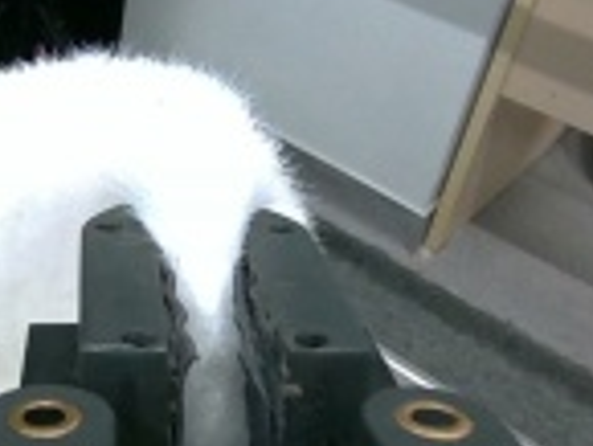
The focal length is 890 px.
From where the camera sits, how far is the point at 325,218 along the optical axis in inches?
64.71

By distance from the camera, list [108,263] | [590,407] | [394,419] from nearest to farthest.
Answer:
[394,419] < [108,263] < [590,407]

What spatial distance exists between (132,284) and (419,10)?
4.589 ft

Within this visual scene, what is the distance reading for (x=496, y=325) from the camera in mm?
1519

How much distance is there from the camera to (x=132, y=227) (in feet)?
0.364

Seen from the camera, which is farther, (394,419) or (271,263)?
(271,263)

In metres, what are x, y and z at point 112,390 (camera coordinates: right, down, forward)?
(-0.016, 0.015, 0.077)

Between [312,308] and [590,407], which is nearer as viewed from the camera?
[312,308]

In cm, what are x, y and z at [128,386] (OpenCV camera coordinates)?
(-1.5, 1.5, 7.8)

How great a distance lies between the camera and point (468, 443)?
0.230 ft

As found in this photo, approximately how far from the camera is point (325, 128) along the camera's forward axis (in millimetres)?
1629

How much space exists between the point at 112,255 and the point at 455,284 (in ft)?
4.934

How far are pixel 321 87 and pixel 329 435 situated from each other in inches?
60.61

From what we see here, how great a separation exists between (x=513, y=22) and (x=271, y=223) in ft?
4.398

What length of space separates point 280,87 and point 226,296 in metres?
1.566

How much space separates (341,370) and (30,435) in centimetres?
2.8

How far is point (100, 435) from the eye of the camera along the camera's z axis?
6.5 centimetres

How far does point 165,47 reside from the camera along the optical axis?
1.757 metres

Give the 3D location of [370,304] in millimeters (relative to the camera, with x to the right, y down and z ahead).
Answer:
(111, 134, 1511)

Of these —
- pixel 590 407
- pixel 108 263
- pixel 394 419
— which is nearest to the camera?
pixel 394 419

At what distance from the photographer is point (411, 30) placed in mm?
1459

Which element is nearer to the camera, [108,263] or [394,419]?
[394,419]

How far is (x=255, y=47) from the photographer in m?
1.636
